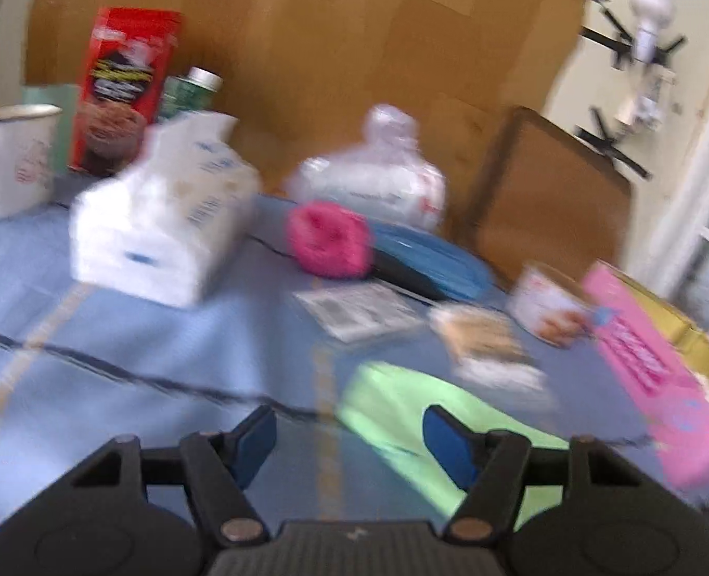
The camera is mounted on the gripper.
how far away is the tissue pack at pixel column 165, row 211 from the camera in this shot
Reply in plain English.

It's 18.4 cm away.

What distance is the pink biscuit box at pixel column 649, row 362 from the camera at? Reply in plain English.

Maybe 29.5 cm.

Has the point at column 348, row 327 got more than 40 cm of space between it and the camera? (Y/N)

N

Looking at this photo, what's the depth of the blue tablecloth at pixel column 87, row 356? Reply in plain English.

Approximately 15.0 cm.

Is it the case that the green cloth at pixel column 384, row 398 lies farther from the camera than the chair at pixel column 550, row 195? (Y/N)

N

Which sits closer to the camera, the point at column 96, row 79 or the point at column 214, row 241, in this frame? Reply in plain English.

The nearer one is the point at column 214, row 241.

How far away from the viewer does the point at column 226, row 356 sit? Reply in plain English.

I'd estimate 18.5 cm.

